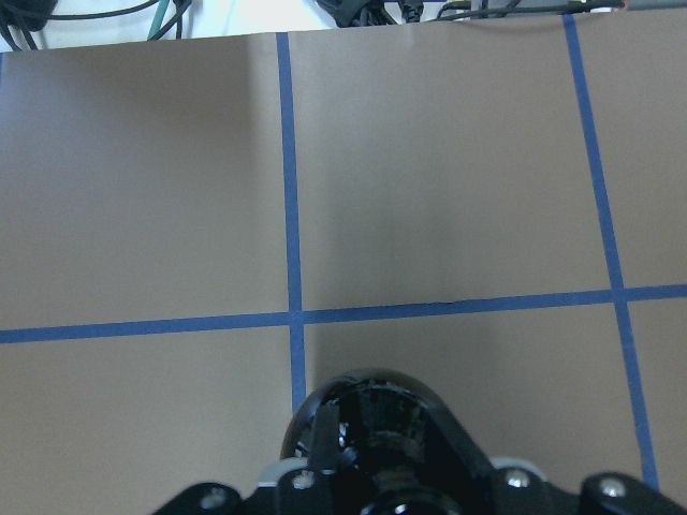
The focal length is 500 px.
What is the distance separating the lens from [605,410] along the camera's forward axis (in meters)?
0.352

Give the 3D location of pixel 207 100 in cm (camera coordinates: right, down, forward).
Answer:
(-11.4, -12.7, 40.3)

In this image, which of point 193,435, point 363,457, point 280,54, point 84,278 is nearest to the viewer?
point 363,457

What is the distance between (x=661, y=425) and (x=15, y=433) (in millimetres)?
457

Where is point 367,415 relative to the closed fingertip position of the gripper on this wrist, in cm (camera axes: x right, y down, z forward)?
(-0.5, -0.3, 1.1)

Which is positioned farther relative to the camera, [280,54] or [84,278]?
[280,54]

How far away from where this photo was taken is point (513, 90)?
1.326ft

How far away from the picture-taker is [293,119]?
1.311ft

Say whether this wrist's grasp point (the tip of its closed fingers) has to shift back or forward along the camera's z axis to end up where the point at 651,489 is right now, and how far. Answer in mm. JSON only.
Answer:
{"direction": "back", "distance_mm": 55}

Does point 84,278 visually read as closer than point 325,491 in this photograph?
No

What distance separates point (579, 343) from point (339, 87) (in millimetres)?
271

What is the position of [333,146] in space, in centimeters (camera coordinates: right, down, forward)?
(-1.2, -8.8, 39.5)

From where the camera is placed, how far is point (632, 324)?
36.5cm

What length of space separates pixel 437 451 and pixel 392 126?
29.9cm

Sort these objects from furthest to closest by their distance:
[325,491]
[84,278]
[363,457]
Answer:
1. [84,278]
2. [363,457]
3. [325,491]

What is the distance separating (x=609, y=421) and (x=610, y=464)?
0.029m

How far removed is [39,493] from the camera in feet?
1.119

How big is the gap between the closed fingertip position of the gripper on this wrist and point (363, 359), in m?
0.200

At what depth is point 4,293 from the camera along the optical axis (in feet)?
1.216

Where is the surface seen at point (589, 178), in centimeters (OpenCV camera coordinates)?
(18.9, -6.1, 38.8)

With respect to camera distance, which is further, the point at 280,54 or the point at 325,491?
the point at 280,54

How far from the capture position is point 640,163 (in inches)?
15.38

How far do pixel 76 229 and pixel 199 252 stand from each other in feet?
0.319

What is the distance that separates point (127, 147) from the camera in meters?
0.395

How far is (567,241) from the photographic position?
378 millimetres

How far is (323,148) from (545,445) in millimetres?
274

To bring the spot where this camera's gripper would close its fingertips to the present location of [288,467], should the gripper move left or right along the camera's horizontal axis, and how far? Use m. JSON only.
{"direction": "left", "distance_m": 0.027}
